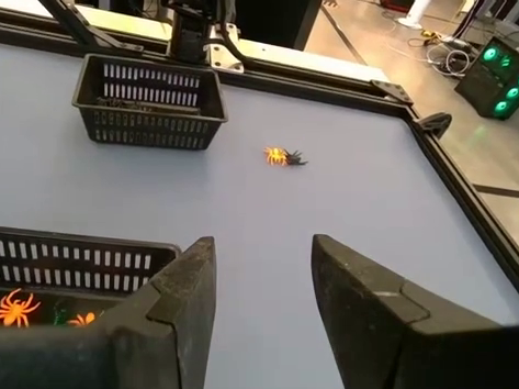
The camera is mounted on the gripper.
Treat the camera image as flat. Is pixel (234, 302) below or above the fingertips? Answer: below
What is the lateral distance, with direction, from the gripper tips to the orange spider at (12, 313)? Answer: left: 0.155 meters
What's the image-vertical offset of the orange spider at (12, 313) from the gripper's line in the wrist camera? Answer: down: 0.103 meters
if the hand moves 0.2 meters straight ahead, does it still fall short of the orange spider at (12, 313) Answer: no
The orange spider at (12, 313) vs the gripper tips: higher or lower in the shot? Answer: lower
